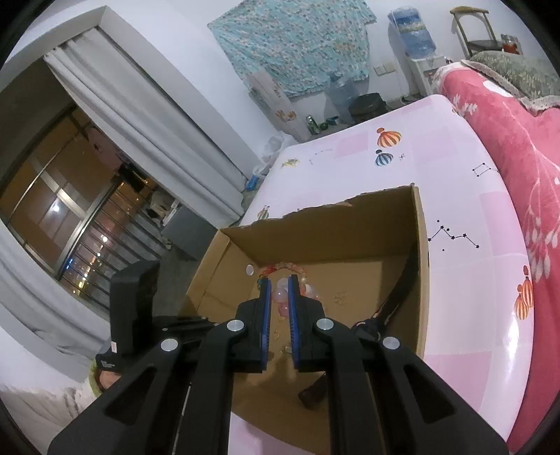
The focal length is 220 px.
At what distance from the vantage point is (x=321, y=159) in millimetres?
522

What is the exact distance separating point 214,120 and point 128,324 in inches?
68.81

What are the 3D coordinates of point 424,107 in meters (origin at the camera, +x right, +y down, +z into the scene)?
(0.349, -0.294, 0.358)

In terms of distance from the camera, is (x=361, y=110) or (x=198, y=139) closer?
(x=361, y=110)

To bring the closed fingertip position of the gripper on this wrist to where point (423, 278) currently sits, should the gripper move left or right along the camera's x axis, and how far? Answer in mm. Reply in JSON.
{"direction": "right", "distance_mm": 95}

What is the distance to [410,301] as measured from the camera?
0.662ft

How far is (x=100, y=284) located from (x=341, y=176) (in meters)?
2.553

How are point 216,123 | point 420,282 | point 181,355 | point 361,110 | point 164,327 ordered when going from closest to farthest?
1. point 181,355
2. point 420,282
3. point 164,327
4. point 361,110
5. point 216,123

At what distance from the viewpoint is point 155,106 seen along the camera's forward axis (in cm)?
130.2

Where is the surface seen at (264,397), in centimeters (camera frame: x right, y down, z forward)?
(-1.7, 21.6, 21.8)

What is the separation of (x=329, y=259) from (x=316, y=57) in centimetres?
179.1

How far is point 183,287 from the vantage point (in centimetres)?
157.4

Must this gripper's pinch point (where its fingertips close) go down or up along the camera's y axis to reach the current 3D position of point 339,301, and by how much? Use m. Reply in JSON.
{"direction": "down", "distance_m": 0.055}

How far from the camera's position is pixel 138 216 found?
2.152 metres

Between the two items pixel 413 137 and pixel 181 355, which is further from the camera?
pixel 413 137

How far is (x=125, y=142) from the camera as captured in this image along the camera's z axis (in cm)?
110.9

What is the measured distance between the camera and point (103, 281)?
69.03 inches

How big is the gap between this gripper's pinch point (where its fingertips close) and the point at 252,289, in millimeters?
263

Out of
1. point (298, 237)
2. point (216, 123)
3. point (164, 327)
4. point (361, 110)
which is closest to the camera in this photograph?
point (164, 327)

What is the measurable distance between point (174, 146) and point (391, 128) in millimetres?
1420

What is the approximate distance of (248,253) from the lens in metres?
0.376

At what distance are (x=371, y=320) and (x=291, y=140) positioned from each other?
1.706m

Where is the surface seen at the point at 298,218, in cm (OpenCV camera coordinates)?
(2.5, -1.5, 25.5)

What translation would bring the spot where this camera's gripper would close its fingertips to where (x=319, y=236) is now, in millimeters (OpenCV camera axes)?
(51, -30, 140)

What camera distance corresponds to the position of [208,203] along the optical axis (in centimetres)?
151.8

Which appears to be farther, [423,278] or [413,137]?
[413,137]

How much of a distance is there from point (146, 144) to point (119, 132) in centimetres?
24.9
